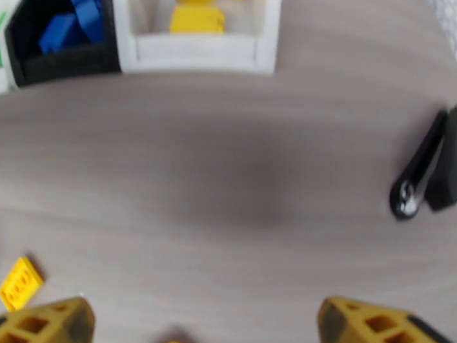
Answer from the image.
If you stood behind the camera looking the way it points, which hand would be on the side of the blue brick at (62, 33): left or right?
left
If the yellow brick at (188, 18) were pushed straight away from the blue brick at (62, 33), which way would it move from the camera's view, right or left?
right
An arrow in the image starts at the yellow brick at (188, 18) and ends at the yellow lego at (23, 281). Ignoring vertical movement, which way does it point, right or left?
left
